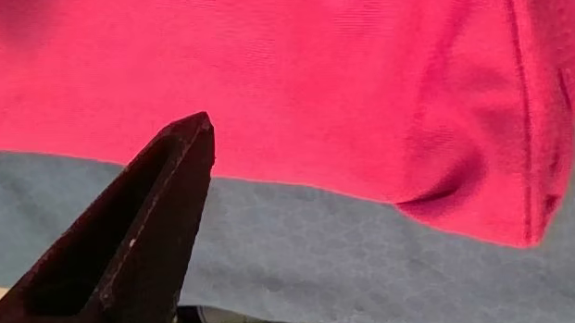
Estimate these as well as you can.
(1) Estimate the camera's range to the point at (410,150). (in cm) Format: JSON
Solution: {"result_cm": 14}
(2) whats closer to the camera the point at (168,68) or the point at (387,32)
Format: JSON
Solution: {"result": "point at (387,32)"}
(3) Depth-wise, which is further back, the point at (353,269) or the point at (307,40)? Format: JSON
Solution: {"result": "point at (353,269)"}
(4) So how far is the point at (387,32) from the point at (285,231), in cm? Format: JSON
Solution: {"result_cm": 9}
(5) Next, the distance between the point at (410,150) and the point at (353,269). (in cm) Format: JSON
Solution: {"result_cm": 8}
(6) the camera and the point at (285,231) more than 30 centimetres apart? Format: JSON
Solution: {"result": false}
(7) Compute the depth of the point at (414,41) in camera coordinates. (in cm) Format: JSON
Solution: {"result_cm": 13}
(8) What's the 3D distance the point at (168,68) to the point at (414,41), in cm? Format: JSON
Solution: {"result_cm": 6}
